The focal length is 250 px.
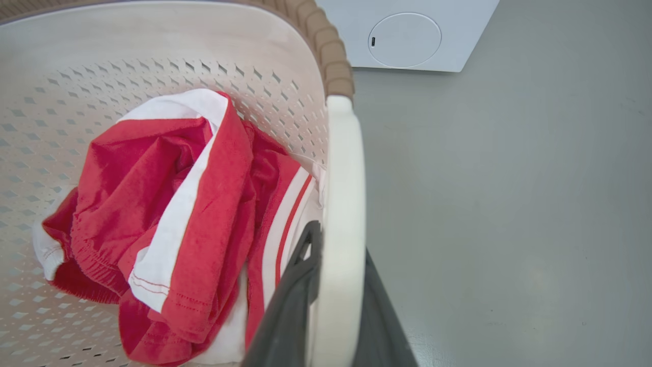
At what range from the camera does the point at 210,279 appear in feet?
0.444

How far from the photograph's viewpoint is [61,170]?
199 millimetres

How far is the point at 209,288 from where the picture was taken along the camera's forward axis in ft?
0.442

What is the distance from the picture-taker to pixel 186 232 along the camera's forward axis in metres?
0.133
